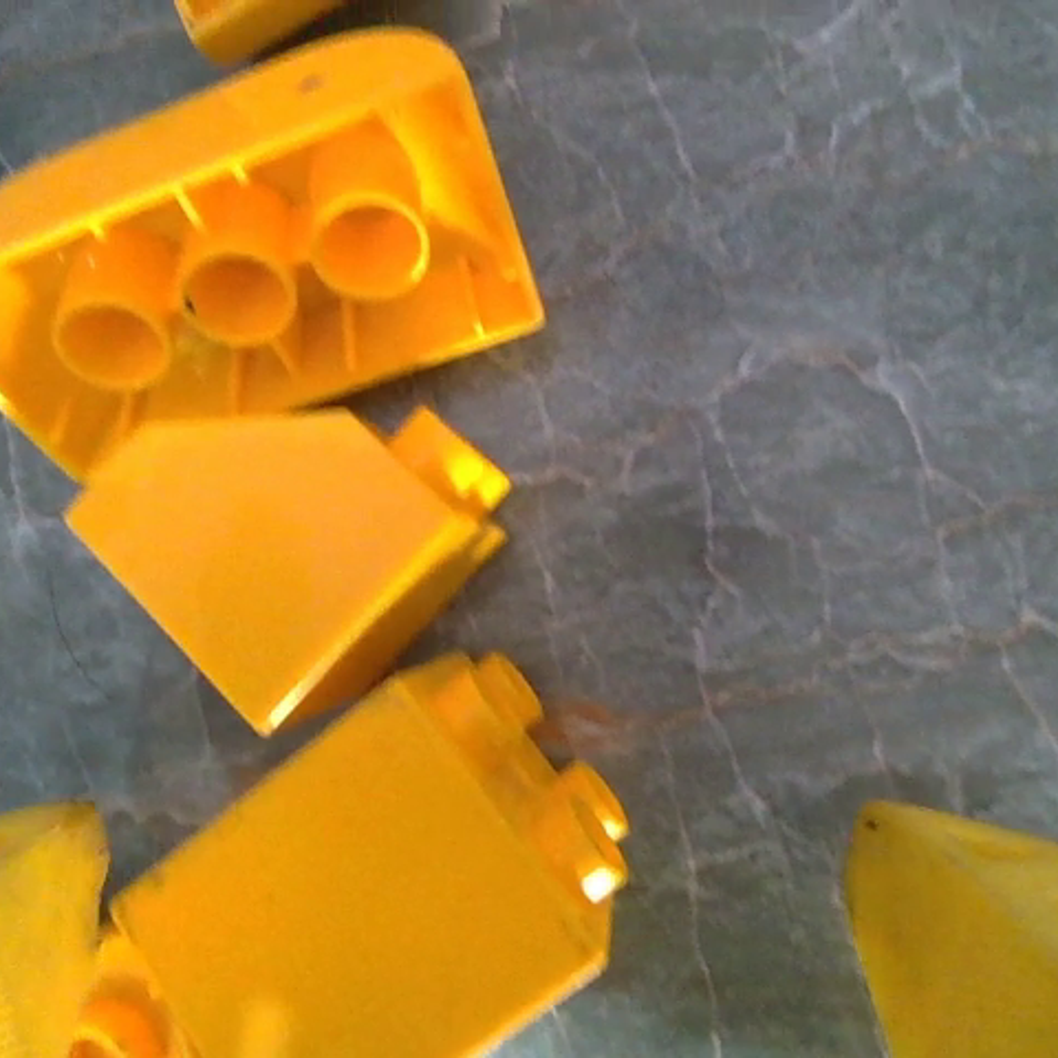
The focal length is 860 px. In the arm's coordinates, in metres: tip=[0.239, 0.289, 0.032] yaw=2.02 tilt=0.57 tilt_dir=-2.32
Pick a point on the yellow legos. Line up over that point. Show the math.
Yellow legos: pixel (212, 287)
Going straight down, the gripper lands at: (477, 845)
Error right in the picture ≈ -0.028 m
Error up in the picture ≈ 0.061 m
Picture right, in the arm's axes = (cos(yaw), sin(yaw)) = (cos(2.02), sin(2.02)) = (-0.434, 0.901)
Picture up, in the arm's axes = (-sin(yaw), cos(yaw)) = (-0.901, -0.434)
Move = error right × picture right + error up × picture up = -0.028 × (-0.434, 0.901) + 0.061 × (-0.901, -0.434) = (-0.043, -0.052) m
Target = tip + move = (0.239, 0.289) + (-0.043, -0.052) = (0.196, 0.237) m
Distance to move = √((-0.043)² + (-0.052)²) = 0.067 m
Lined up already (within 0.02 m)? 0.067 ≥ 0.02, so no
